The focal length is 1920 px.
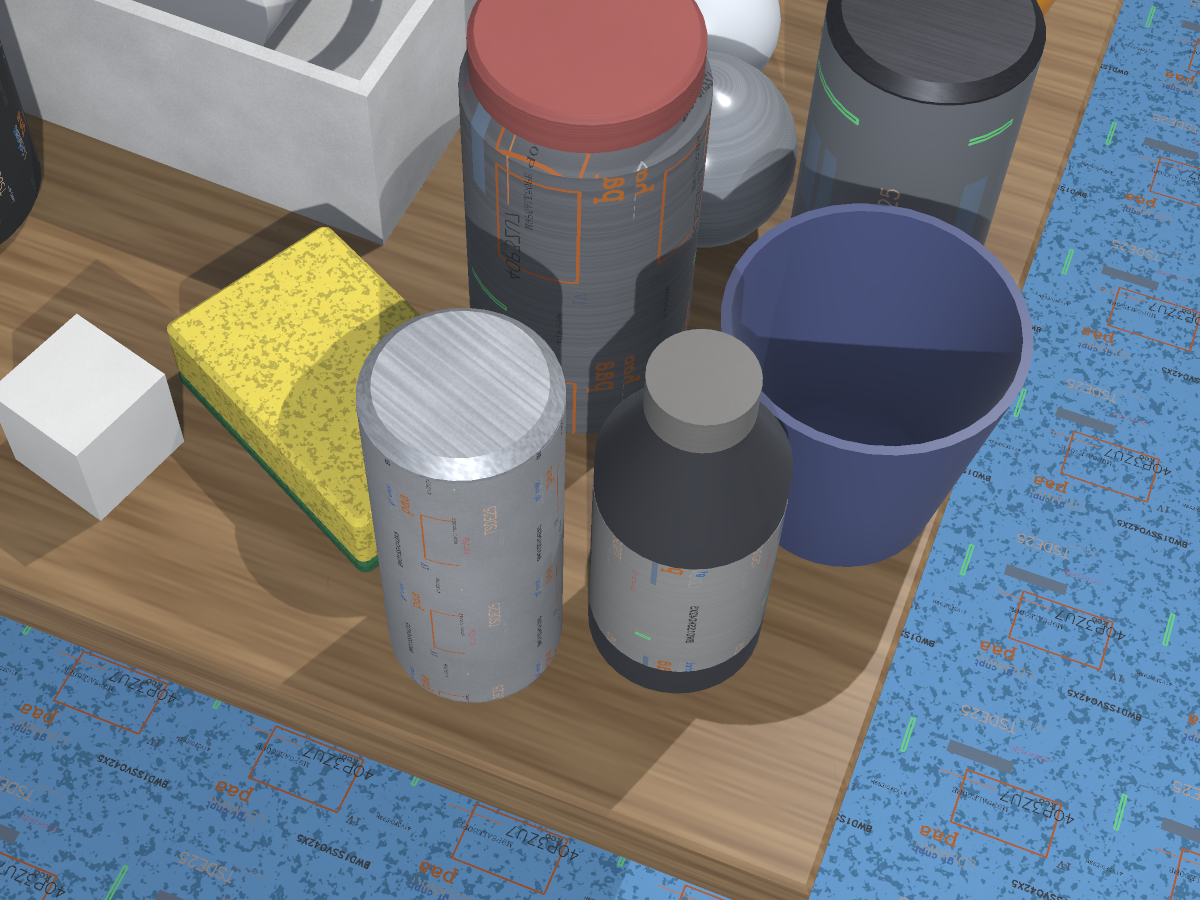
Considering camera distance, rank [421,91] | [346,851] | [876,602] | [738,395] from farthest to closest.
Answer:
[346,851] > [421,91] > [876,602] > [738,395]

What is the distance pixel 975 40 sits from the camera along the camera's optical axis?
568 mm

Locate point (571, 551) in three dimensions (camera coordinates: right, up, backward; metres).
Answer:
(-0.009, -0.032, -0.611)

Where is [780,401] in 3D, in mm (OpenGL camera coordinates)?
(59, 16, -629)

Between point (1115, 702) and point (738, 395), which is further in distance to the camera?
point (1115, 702)

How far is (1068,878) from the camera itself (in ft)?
4.807

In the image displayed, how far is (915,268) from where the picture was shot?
0.589m

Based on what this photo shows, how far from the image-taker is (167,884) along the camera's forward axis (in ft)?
4.741

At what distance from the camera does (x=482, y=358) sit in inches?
19.15

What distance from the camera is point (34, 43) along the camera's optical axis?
2.190 ft

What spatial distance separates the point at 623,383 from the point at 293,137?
0.473 feet

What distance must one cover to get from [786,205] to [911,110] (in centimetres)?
12.9

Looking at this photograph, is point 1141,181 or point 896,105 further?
point 1141,181

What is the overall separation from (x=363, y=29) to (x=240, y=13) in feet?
0.188

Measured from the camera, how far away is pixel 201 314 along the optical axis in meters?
0.619

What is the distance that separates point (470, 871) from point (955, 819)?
1.233 ft

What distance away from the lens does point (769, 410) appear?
1.748 ft
